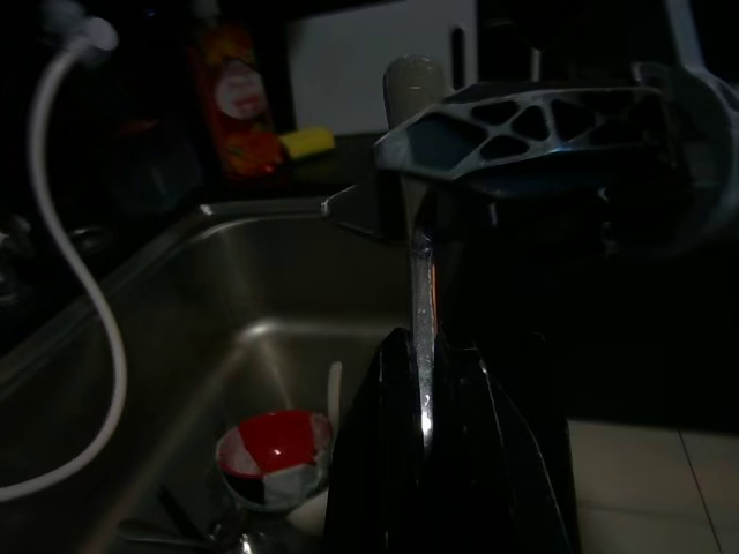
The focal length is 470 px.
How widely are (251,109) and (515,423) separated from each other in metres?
0.64

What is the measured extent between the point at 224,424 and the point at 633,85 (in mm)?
569

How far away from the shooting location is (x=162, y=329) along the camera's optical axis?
1.778ft

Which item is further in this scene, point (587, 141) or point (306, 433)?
point (306, 433)

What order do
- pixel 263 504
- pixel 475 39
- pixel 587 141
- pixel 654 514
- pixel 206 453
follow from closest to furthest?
pixel 587 141 → pixel 654 514 → pixel 263 504 → pixel 206 453 → pixel 475 39

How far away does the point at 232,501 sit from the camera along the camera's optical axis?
464 mm

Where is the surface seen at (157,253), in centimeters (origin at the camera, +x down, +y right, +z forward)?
(-2.7, -26.0, 55.9)

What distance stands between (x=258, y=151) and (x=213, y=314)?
0.23m

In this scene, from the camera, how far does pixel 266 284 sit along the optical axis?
2.144 feet

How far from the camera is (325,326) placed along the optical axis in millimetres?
659

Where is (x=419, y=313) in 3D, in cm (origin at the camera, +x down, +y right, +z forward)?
(0.8, 1.0, 9.8)

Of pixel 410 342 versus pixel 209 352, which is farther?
pixel 209 352

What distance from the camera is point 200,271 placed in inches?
23.71

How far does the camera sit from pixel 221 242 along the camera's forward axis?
618 mm

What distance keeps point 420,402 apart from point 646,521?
12.66 inches

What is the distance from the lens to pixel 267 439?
20.33 inches

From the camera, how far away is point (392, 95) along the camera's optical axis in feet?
0.39
